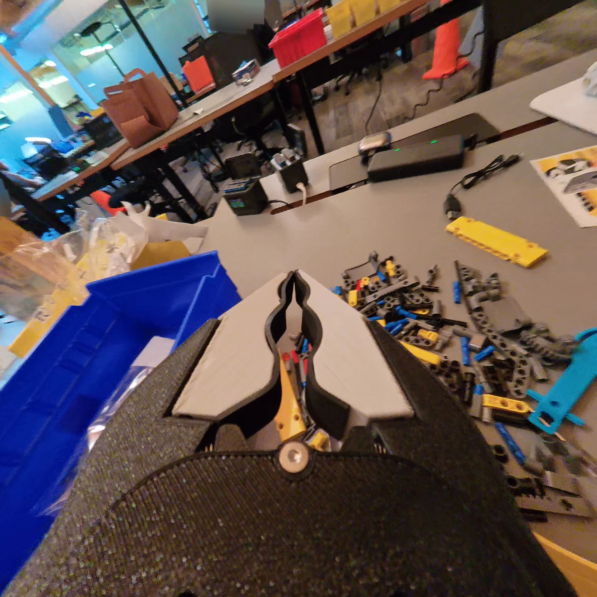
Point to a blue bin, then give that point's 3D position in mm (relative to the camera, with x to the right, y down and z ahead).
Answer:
[129, 339], at (-240, 58, 356)

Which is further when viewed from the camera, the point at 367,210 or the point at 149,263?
the point at 149,263

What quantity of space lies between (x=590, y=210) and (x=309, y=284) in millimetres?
311

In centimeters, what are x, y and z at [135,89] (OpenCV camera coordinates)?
(-95.3, -122.4, 146.6)

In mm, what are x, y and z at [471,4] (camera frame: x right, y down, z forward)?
(762, -1296, 1105)

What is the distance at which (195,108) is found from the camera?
5.816 ft

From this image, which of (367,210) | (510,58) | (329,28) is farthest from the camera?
(510,58)

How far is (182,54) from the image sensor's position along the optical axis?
13.873 ft

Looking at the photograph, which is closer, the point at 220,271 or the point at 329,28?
the point at 220,271

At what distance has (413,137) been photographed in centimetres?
44.7

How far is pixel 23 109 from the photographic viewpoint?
14.624 ft

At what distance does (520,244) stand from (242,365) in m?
0.29

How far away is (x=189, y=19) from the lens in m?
4.10

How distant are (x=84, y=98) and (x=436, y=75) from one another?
610.9cm

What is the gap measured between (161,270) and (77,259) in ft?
0.93

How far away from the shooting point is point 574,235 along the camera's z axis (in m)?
0.23

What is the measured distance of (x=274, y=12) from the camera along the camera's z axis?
2914 mm

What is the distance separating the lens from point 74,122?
427.3 centimetres
